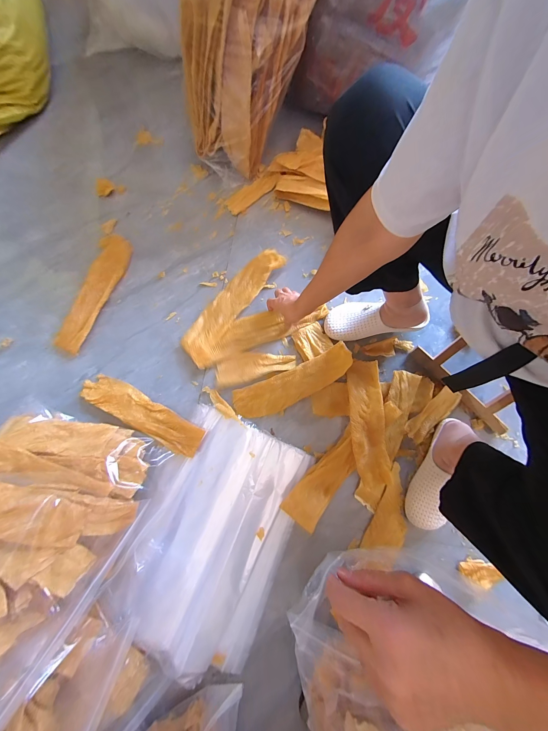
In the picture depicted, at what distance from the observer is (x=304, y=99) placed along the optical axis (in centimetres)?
70.1

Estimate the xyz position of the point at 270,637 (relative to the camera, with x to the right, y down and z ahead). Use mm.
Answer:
(-5, 532, 531)

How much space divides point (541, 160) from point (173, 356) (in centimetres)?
66.2

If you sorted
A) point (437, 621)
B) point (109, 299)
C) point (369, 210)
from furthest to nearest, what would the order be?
point (109, 299), point (369, 210), point (437, 621)

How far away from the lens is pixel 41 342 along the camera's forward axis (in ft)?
2.236

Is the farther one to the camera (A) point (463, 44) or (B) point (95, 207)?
(B) point (95, 207)

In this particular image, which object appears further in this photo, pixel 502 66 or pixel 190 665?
pixel 190 665

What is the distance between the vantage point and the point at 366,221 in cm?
31.7

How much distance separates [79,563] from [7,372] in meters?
0.490

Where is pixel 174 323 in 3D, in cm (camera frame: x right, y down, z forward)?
(-25.0, -10.6, 67.6)

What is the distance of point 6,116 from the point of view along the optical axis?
0.770m

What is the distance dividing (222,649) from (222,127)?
1.137 metres

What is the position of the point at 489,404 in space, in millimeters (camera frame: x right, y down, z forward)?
(493, 87, 596)

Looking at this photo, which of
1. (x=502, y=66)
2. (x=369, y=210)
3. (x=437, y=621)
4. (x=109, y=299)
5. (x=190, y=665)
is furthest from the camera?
(x=109, y=299)

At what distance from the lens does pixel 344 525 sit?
0.586 m

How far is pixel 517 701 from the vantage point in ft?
0.543

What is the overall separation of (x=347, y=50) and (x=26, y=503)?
113.5cm

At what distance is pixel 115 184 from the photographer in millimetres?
743

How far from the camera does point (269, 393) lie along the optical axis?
631mm

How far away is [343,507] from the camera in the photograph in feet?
1.939

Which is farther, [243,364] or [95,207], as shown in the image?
[95,207]

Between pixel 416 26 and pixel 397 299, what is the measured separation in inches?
22.92

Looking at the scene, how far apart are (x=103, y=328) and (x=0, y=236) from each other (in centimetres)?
41.7
